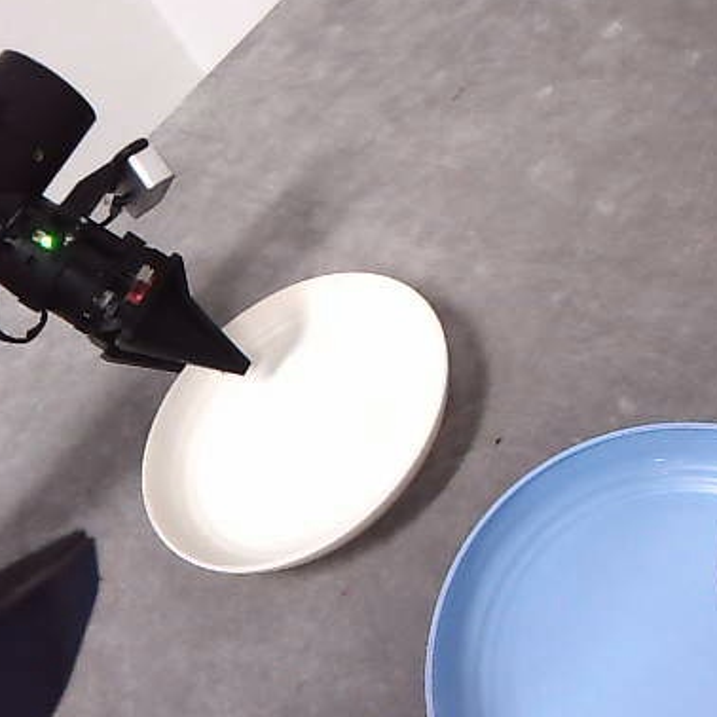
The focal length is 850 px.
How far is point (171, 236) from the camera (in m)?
0.710
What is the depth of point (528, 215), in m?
0.539
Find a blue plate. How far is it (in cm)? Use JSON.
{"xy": [587, 676], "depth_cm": 34.8}
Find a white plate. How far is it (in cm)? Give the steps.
Pixel: (274, 461)
Edges: (173, 550), (423, 299)
Apparent size = sqrt((423 - 173)^2 + (550 - 299)^2) = 354 px
True size ≈ 19.3 cm
Depth = focal length * true size / apparent size = 850 * 19.3 / 354 = 46.3 cm
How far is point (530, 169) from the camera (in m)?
0.563
